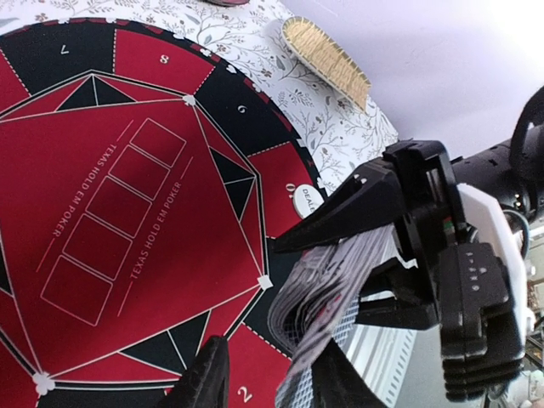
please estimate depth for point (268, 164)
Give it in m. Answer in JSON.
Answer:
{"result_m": 0.321}
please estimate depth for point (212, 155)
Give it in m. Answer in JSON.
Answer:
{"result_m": 0.282}
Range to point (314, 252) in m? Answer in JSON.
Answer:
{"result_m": 0.142}
